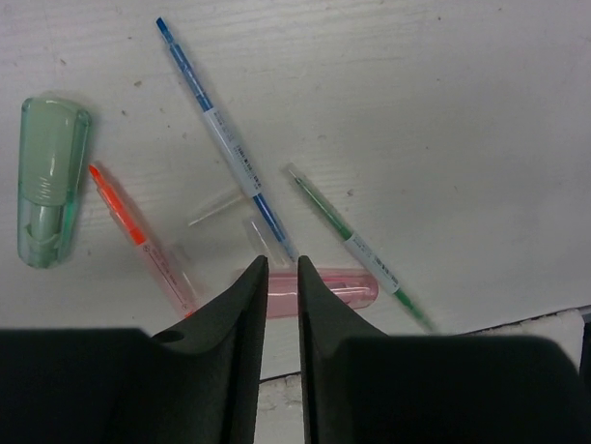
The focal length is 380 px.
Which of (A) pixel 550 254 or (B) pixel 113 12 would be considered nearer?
(B) pixel 113 12

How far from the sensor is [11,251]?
0.20 meters

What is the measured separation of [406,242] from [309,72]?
0.373 feet

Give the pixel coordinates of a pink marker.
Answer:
(336, 287)

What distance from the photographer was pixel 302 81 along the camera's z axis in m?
0.19

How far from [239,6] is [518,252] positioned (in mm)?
223

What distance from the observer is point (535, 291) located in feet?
0.84

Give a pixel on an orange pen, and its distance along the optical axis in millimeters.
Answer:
(138, 234), 198 millimeters

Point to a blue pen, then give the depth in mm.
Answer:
(220, 133), 189 mm

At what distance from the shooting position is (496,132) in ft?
0.71

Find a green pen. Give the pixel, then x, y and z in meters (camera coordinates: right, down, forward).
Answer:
(355, 244), at (0.035, 0.013, 0.217)

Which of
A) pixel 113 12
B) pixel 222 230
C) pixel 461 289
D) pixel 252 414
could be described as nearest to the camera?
pixel 252 414

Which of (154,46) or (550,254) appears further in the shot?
(550,254)

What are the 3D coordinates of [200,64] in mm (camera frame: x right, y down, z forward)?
(-46, -76, 182)

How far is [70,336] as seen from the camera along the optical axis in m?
0.04

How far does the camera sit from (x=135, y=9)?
17.1 centimetres

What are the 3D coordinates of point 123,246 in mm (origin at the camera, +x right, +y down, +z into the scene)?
(-93, 13, 203)

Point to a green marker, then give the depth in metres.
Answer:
(51, 181), 0.177 metres

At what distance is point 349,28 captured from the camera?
187 mm

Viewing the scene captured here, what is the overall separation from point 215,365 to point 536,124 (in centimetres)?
23.4

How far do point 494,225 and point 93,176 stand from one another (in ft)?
0.76

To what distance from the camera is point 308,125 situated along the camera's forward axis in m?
0.20
